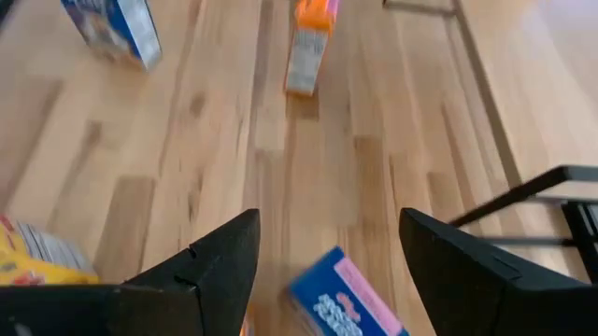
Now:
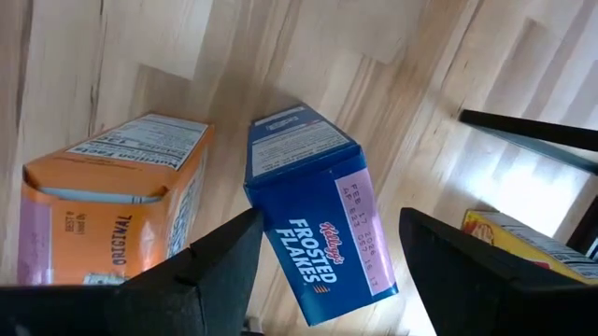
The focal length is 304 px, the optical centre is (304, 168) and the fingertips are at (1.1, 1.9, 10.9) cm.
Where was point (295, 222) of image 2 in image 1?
[322, 298]
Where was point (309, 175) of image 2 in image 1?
[320, 270]
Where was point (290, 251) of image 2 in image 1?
[325, 318]
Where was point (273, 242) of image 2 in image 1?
[313, 315]
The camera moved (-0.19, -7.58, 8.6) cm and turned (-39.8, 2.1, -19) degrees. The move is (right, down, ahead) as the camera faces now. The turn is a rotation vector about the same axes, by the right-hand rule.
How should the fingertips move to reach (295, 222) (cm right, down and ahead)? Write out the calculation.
Match in image 1: (322, 298)
Lens distortion: small
With the camera's turn undone = (322, 298) rotated by (39.8, -2.1, 19) degrees = (304, 78)
Disparity in y = 78 - 222 = -144 px
Pixels from centre = 78 - 168 = -90 px
Depth = (focal length · move down - pixels from centre · move ahead) / disparity = (304 · (-7.58) - (-90) · 8.6) / (-144) = (-2304.32 - (-774)) / (-144) = -1530.32 / (-144) = 10.6 cm
Right of the camera = (x - centre x) · depth / focal length = (295 - 304) · 10.6 / 304 = -0.3 cm
Down from the camera = (y - centre y) · depth / focal length = (222 - 168) · 10.6 / 304 = 1.9 cm
From the fingertips = (right, down, depth) - fingertips = (-0.3, 1.9, 10.6) - (1.1, 1.9, 10.9) = (-1.4, 0.0, -0.3) cm
If I closed now, would that point be between the fingertips? yes
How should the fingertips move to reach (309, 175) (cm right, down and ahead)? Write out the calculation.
Match in image 1: (320, 270)
Lens distortion: small
With the camera's turn undone = (320, 270) rotated by (39.8, -2.1, 19) degrees = (311, 52)
Disparity in y = 52 - 175 = -123 px
Pixels from centre = 52 - 168 = -116 px
Depth = (focal length · move down - pixels from centre · move ahead) / disparity = (304 · (-7.58) - (-116) · 8.6) / (-123) = (-2304.32 - (-997.6)) / (-123) = -1306.72 / (-123) = 10.6 cm
Right of the camera = (x - centre x) · depth / focal length = (309 - 304) · 10.6 / 304 = 0.2 cm
Down from the camera = (y - centre y) · depth / focal length = (175 - 168) · 10.6 / 304 = 0.2 cm
From the fingertips = (right, down, depth) - fingertips = (0.2, 0.2, 10.6) - (1.1, 1.9, 10.9) = (-0.9, -1.7, -0.3) cm
If I closed now, would that point be between the fingertips? maybe
